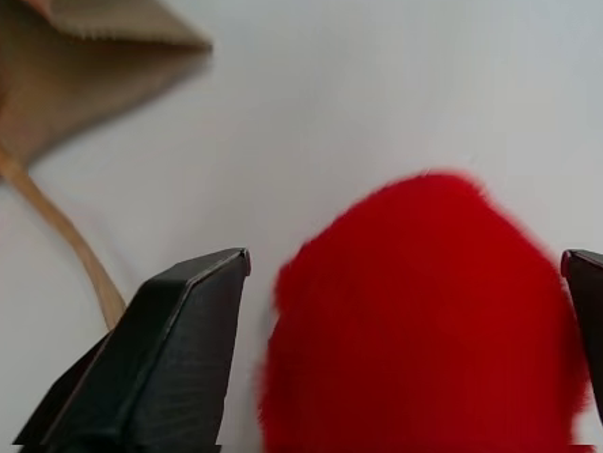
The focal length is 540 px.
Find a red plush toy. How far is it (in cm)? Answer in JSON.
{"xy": [425, 376], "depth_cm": 8.0}
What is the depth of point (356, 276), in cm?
9.5
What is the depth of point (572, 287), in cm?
9.3
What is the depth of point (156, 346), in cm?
6.2
